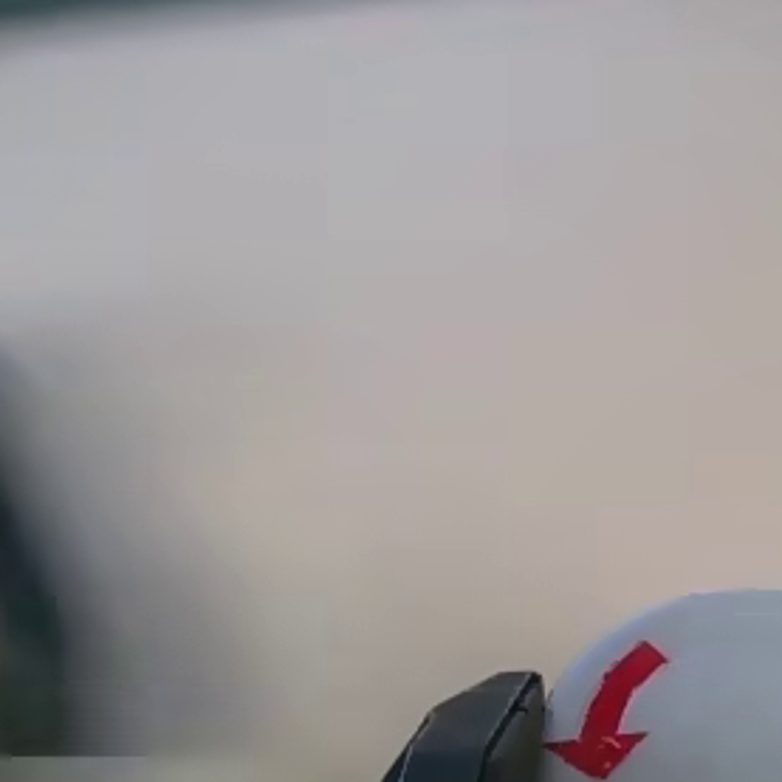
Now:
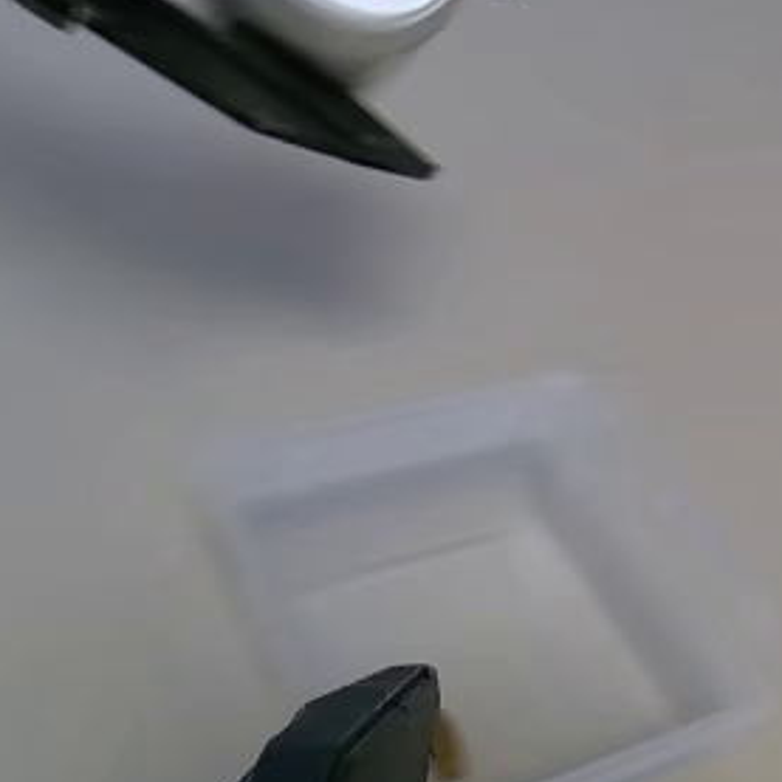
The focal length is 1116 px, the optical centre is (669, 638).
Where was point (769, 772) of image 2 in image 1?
out of view
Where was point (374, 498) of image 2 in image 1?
hidden
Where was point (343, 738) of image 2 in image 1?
on the gripper
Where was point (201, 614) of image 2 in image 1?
out of view
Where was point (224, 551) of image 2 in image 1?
out of view
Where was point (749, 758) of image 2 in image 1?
out of view
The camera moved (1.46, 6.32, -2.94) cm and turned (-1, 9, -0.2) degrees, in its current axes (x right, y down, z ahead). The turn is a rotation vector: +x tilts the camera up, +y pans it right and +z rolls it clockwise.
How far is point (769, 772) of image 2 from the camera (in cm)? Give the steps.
Same point in image 1: out of view, so can't triangulate
Depth by eye ≈ 28.2 cm
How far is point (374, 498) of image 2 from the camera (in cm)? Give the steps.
Same point in image 1: hidden, so can't triangulate
Depth by eye ≈ 30.5 cm
